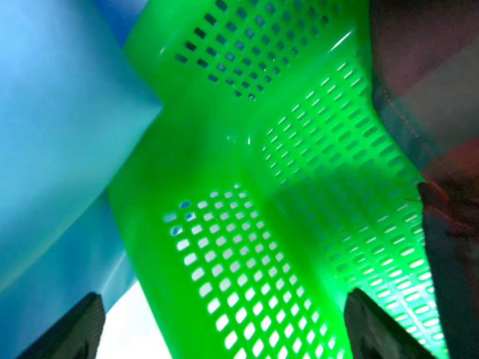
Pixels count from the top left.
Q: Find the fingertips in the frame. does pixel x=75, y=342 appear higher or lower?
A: lower
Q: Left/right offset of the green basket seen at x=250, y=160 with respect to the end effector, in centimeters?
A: 2.5 cm right
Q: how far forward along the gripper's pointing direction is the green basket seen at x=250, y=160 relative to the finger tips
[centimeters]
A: 11.8 cm
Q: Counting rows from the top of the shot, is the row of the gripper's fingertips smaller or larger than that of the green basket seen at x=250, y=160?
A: larger
